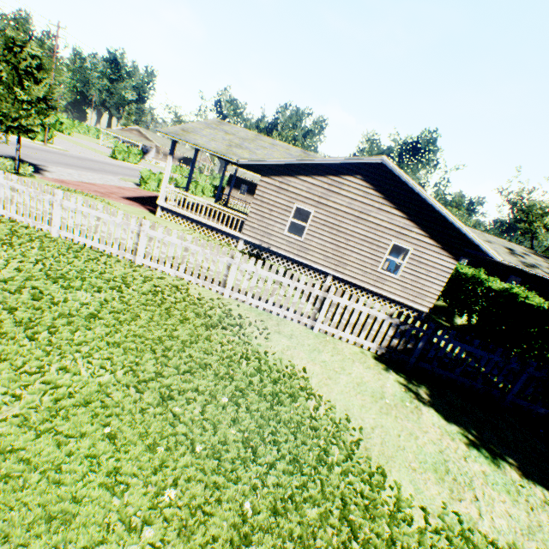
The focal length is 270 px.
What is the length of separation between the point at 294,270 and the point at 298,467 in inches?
467

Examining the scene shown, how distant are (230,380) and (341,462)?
1.84m

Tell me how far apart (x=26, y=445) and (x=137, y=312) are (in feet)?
8.84

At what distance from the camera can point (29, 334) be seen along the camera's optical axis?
12.1ft

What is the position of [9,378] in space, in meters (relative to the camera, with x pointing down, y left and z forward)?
(1.14, 2.91, 3.01)

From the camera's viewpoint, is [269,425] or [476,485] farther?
[476,485]

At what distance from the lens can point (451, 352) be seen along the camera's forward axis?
6.59m

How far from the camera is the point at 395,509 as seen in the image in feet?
10.2

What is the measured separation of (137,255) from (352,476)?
651 cm

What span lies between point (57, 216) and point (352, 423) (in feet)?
27.3

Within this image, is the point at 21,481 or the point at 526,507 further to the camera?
the point at 526,507

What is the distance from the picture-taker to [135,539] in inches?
83.9

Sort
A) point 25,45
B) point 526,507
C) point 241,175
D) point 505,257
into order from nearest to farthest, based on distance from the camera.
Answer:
point 526,507 → point 25,45 → point 505,257 → point 241,175

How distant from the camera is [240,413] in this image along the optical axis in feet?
11.8

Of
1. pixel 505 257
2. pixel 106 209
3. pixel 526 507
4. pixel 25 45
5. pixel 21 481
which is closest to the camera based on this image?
pixel 21 481

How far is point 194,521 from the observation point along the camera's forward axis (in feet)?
7.79

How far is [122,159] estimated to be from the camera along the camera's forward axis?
44125 millimetres

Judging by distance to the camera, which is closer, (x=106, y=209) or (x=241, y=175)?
(x=106, y=209)

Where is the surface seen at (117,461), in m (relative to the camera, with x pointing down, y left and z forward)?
(1.79, 1.50, 2.63)

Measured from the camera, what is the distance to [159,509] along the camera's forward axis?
7.77ft

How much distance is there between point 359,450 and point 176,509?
2442mm

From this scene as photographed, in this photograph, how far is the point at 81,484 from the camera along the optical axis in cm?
232

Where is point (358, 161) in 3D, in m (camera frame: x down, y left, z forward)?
(-5.01, -3.75, 12.20)
